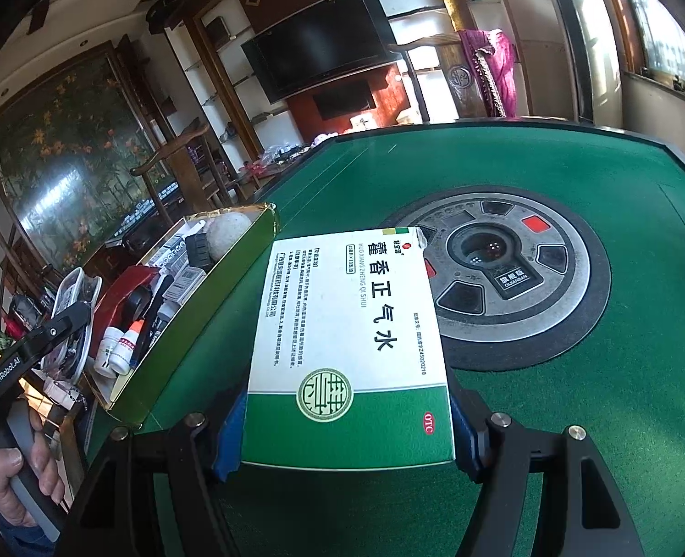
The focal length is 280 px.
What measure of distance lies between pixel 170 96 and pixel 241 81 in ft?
3.802

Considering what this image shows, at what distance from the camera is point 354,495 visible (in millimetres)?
121

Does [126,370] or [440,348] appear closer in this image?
[440,348]

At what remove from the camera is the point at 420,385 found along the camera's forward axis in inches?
3.38

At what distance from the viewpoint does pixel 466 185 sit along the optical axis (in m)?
0.309

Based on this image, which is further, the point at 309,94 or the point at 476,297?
the point at 309,94

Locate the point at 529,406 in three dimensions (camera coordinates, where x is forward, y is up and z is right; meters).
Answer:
(0.121, -0.070, 0.105)

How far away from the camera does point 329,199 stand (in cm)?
40.7

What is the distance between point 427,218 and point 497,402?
20.1 centimetres

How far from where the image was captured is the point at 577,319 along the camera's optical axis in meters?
0.142

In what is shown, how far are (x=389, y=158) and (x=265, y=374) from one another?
0.450m

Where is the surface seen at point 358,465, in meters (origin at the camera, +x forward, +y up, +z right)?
(0.073, -0.057, 0.005)

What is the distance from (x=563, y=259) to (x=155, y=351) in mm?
373

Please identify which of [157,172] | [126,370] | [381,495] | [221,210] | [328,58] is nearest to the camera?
[381,495]

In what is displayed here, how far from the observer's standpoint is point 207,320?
0.283 m

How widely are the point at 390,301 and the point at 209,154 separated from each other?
1382 millimetres

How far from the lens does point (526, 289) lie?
0.578ft

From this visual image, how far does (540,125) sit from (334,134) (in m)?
2.186

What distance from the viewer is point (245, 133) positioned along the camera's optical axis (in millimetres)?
2530

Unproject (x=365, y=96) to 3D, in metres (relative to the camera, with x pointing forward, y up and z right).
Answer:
(1.948, 1.473, 0.176)

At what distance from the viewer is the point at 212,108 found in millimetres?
2422

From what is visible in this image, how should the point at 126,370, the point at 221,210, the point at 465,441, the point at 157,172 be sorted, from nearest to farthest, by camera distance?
the point at 465,441 < the point at 126,370 < the point at 221,210 < the point at 157,172
